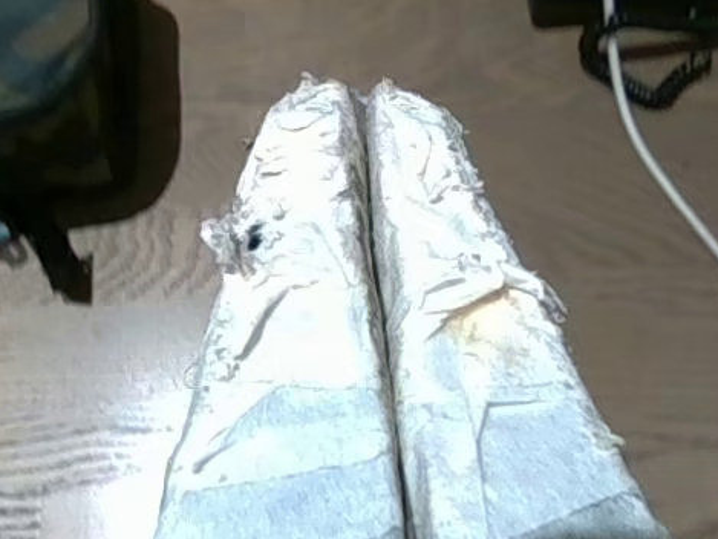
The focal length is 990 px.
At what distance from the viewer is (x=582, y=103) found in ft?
2.54

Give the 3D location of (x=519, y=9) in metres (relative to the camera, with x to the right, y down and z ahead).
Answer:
(0.129, -0.212, 0.803)

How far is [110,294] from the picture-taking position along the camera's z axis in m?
0.73

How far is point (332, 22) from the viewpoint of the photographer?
80.2 cm

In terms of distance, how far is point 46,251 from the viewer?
2.402 feet

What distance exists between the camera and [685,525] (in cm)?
67.1

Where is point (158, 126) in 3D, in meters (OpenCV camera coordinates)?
(-0.162, -0.115, 0.775)

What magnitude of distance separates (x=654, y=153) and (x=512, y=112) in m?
0.11

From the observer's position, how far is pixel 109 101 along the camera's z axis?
675 millimetres

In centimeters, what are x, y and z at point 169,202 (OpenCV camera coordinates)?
(-14.8, -5.2, 75.3)

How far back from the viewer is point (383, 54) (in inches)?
31.18

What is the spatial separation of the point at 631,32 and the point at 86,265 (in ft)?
1.50

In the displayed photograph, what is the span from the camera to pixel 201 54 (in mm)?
795

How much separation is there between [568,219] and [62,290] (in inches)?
14.92

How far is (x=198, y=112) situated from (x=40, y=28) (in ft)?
0.59

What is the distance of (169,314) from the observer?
722mm
